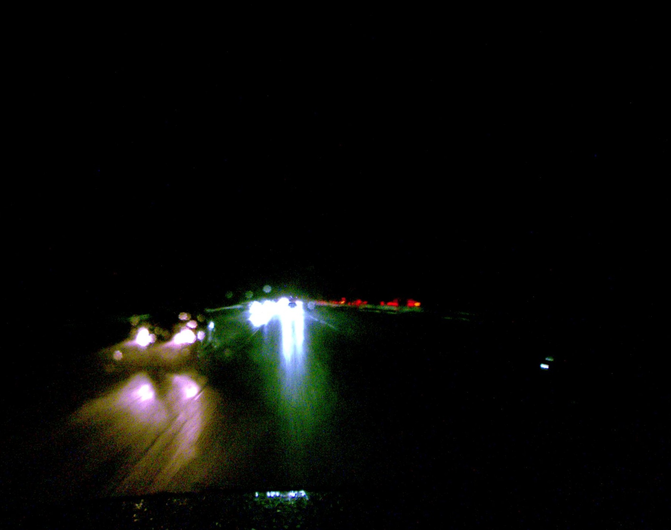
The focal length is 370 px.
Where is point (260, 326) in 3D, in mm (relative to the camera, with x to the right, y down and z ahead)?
(-4840, 3994, 23216)

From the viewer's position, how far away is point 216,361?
992 cm

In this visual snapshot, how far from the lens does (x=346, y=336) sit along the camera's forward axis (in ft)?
52.6

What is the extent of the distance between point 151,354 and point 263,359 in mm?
3066

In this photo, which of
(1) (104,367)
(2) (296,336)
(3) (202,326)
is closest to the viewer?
(1) (104,367)

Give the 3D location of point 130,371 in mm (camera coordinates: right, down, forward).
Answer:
(-5168, 2666, 8469)

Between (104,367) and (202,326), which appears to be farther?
(202,326)

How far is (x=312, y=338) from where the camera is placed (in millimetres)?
15632

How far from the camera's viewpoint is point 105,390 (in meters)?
6.63

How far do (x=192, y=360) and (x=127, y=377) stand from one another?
5.69 ft

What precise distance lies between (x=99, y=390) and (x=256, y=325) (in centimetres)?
1783

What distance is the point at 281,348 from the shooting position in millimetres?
12553

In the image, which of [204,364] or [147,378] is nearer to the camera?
[147,378]

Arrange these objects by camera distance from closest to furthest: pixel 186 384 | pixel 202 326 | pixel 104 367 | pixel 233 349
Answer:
1. pixel 186 384
2. pixel 104 367
3. pixel 202 326
4. pixel 233 349

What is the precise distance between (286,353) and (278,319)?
2093cm

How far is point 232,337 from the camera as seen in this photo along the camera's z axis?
16638 mm

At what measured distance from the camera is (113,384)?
721 cm

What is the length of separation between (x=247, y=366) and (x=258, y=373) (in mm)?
838

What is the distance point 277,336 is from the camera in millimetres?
17081

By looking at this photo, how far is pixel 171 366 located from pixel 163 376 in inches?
11.9

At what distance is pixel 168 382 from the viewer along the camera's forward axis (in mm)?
7301

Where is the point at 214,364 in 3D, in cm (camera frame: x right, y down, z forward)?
(-330, 271, 950)

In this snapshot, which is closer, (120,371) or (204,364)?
(120,371)
